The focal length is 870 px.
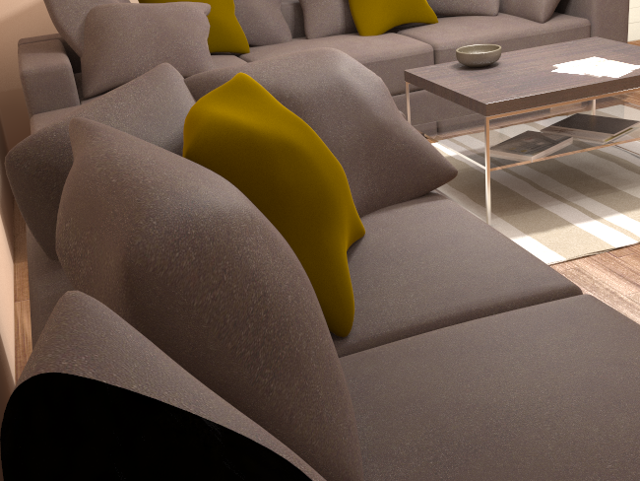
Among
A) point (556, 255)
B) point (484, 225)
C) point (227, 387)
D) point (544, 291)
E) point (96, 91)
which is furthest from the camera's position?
point (96, 91)

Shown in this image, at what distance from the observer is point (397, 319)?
78.9 inches

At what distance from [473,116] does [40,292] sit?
315 centimetres

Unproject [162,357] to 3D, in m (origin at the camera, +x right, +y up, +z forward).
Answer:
(-0.18, -0.13, 0.98)

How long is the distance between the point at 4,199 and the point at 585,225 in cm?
280

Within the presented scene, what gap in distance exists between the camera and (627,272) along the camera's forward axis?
335 cm

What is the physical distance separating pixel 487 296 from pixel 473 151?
6.79ft

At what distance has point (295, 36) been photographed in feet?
18.9

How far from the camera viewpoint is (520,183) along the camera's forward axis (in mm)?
4345

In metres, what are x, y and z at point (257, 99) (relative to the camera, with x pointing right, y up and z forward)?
(-0.16, 0.35, 2.20)

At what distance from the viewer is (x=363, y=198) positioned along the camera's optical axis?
256 cm

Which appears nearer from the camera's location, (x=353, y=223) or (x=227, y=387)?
(x=227, y=387)

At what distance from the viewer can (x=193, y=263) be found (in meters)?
1.24

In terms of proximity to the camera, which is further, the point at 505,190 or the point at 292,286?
the point at 505,190

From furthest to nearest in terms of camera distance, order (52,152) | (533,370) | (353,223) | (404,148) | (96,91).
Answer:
(96,91), (404,148), (353,223), (52,152), (533,370)

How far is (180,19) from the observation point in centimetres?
470

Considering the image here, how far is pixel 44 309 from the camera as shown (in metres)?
1.76

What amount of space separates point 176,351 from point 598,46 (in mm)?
3774

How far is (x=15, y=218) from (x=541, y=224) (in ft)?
8.91

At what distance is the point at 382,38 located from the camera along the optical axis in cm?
522

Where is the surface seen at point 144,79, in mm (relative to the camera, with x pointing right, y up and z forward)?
(-475, 434, 2369)

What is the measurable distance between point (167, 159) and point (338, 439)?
0.57 metres
